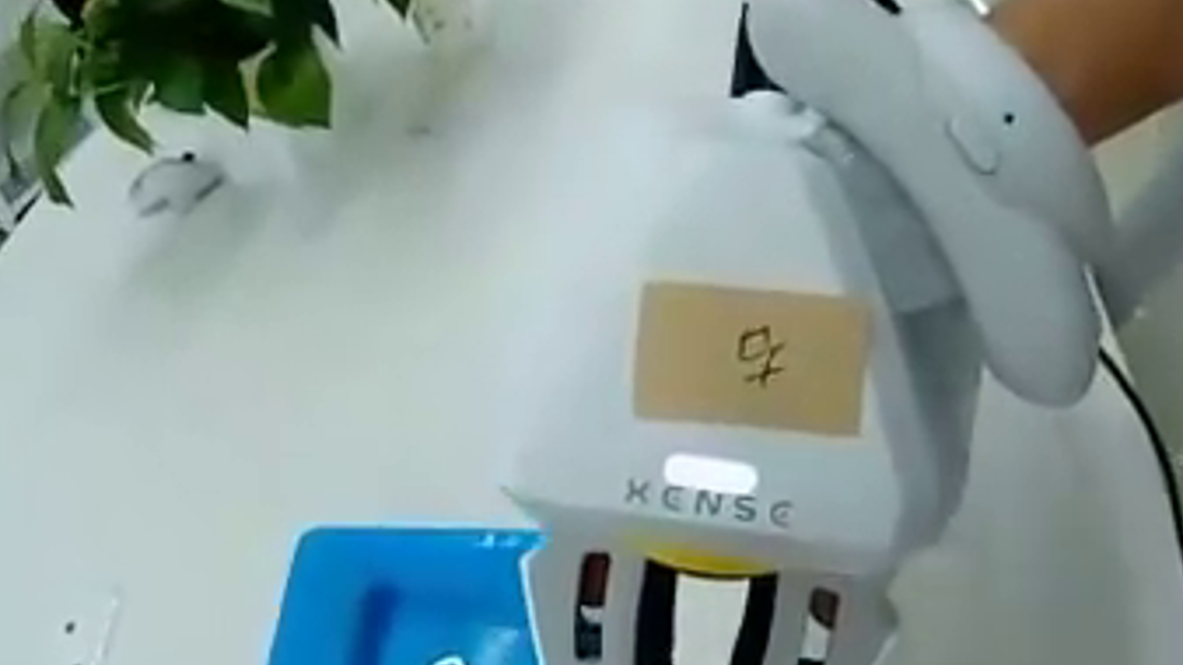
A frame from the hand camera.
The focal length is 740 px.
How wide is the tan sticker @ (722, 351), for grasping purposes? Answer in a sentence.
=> The tan sticker @ (722, 351) is roughly 15mm across.
